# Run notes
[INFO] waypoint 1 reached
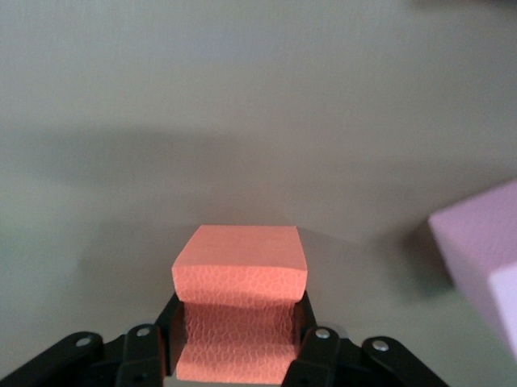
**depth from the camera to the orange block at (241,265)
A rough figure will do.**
14 centimeters.

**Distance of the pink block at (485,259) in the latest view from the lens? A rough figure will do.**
14 centimeters.

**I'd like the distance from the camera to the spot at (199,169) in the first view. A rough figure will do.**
18 centimeters.

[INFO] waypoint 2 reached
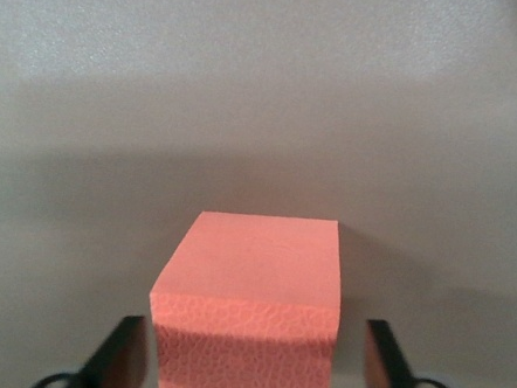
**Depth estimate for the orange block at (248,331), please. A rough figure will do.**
14 centimeters.

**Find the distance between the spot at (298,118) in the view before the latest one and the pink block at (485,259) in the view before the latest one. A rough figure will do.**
11 centimeters.

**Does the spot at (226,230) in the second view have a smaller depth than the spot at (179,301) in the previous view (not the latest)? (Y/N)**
N.

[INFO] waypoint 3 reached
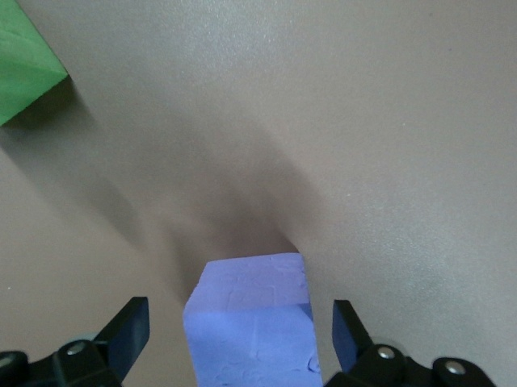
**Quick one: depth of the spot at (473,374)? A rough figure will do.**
9 centimeters.

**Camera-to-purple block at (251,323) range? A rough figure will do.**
14 centimeters.

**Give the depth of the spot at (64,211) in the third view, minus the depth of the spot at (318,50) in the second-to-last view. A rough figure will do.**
3 centimeters.

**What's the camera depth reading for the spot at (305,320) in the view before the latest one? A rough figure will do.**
14 centimeters.

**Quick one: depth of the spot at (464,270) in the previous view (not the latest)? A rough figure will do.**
20 centimeters.

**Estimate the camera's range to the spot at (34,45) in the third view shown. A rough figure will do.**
17 centimeters.

